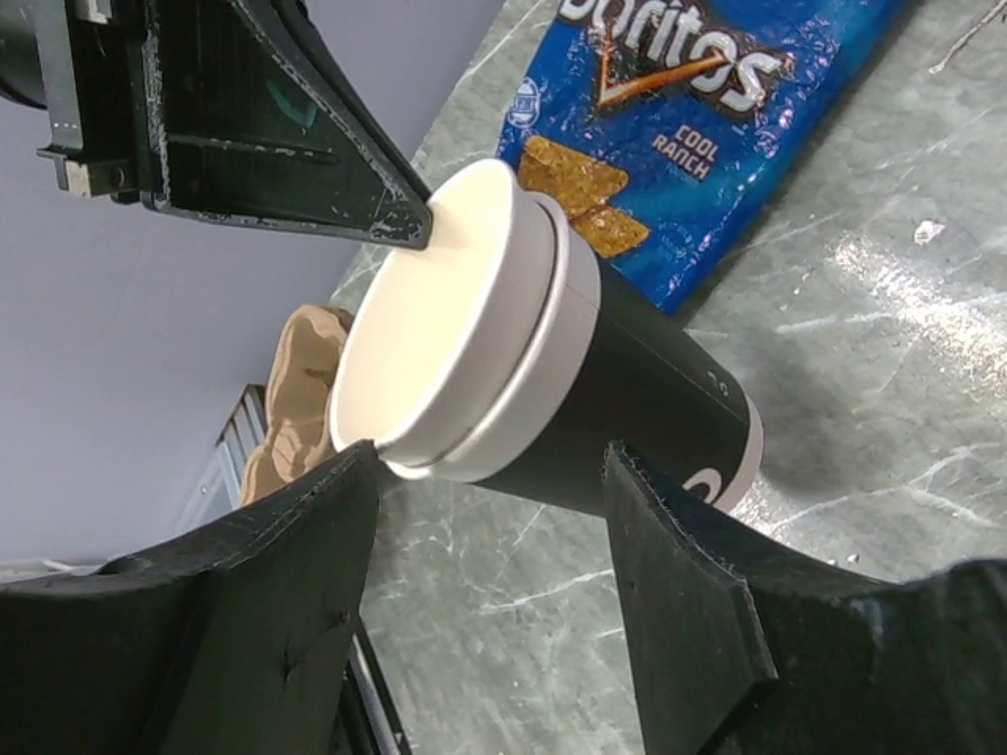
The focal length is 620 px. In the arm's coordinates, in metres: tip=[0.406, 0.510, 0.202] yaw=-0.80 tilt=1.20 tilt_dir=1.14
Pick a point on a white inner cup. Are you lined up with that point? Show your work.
White inner cup: pixel (452, 313)
Where the gripper would land, going straight down: (508, 451)
Offset right in the picture: about -0.036 m
Offset up in the picture: about 0.045 m
Picture right, in the arm's axes = (cos(yaw), sin(yaw)) = (cos(-0.80), sin(-0.80)) = (0.697, -0.717)
Picture up, in the arm's axes = (-sin(yaw), cos(yaw)) = (0.717, 0.697)
Move = offset right * picture right + offset up * picture up = -0.036 * (0.697, -0.717) + 0.045 * (0.717, 0.697) = (0.007, 0.057) m
Goal = tip + move = (0.406, 0.510) + (0.007, 0.057) = (0.413, 0.567) m
Length of the move = sqrt(0.007^2 + 0.057^2) = 0.057 m
Lined up (within 0.02 m)? 0.057 >= 0.02, so no
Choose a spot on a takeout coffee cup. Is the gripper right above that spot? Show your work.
Takeout coffee cup: pixel (501, 354)
Where the gripper would land, going straight down: (508, 451)
Offset right in the picture: about 0.010 m
Offset up in the picture: about 0.021 m
Picture right, in the arm's axes = (cos(yaw), sin(yaw)) = (cos(-0.80), sin(-0.80)) = (0.697, -0.717)
Picture up, in the arm's axes = (-sin(yaw), cos(yaw)) = (0.717, 0.697)
Move = offset right * picture right + offset up * picture up = 0.010 * (0.697, -0.717) + 0.021 * (0.717, 0.697) = (0.022, 0.007) m
Goal = tip + move = (0.406, 0.510) + (0.022, 0.007) = (0.428, 0.517) m
Length of the move = sqrt(0.022^2 + 0.007^2) = 0.023 m
Lined up (within 0.02 m)? 0.023 >= 0.02, so no
